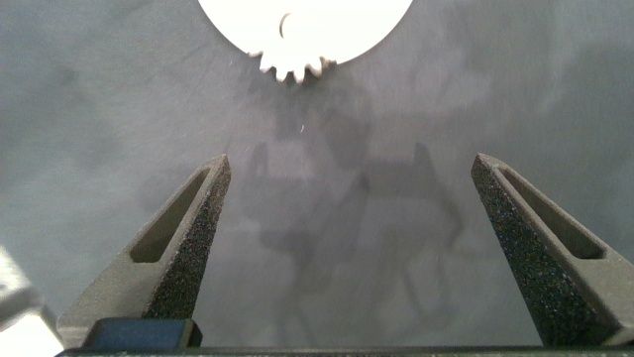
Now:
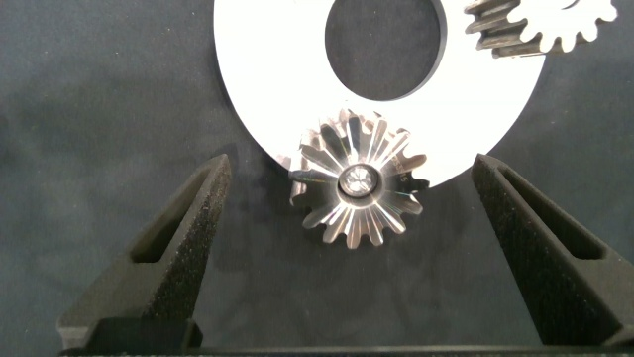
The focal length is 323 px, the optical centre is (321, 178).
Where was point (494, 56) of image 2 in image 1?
out of view
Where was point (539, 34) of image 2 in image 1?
out of view
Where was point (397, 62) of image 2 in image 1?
out of view
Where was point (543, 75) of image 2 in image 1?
out of view
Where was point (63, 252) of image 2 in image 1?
[122, 165]
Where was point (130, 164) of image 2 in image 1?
[154, 84]
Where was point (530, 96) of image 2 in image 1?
out of view
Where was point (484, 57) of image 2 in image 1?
out of view
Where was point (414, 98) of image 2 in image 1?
out of view
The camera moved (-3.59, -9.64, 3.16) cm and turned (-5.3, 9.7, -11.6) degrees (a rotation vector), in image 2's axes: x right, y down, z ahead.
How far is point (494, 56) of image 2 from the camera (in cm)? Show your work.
Same point in image 1: out of view, so can't triangulate
Estimated depth ≈ 13.3 cm
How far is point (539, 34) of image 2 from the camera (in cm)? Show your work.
Same point in image 1: out of view, so can't triangulate
Estimated depth ≈ 11.0 cm
